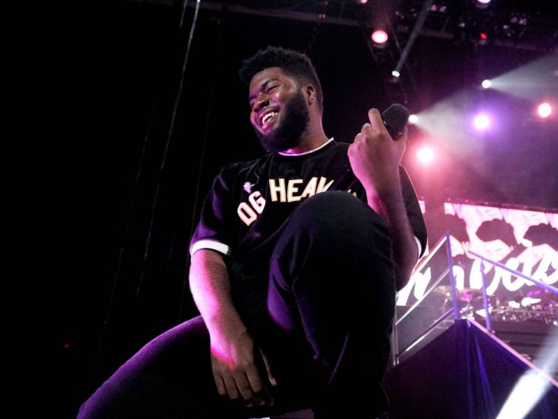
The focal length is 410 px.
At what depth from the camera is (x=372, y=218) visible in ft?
2.32

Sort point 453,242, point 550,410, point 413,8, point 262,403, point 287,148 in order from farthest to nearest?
1. point 453,242
2. point 413,8
3. point 550,410
4. point 287,148
5. point 262,403

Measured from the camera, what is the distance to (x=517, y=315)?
260 inches

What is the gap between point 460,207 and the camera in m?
7.93

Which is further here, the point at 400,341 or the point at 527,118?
the point at 527,118

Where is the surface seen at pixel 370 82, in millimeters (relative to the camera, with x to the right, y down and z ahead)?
(1650, -2306, 7426)

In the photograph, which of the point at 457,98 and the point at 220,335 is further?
the point at 457,98

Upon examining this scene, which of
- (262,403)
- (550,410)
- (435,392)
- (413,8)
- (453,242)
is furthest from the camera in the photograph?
(453,242)

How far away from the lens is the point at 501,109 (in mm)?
7839

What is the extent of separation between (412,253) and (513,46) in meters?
7.69

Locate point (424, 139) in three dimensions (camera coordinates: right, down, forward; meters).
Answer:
(2.83, -1.36, 7.97)

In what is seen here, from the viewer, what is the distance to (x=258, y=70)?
1856 mm

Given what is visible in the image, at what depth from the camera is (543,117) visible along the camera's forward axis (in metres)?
8.09

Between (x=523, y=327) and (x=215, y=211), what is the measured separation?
5.16m

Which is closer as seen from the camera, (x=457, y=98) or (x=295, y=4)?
(x=295, y=4)

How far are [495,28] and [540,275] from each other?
4.44m

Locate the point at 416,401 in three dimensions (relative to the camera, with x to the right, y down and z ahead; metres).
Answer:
(1.32, 1.84, 3.94)

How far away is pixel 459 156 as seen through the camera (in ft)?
26.9

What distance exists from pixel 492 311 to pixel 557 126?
464cm

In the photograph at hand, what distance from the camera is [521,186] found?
27.4ft

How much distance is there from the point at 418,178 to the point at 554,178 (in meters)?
3.00

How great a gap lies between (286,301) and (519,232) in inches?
336

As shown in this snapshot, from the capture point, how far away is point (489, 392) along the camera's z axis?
10.3ft
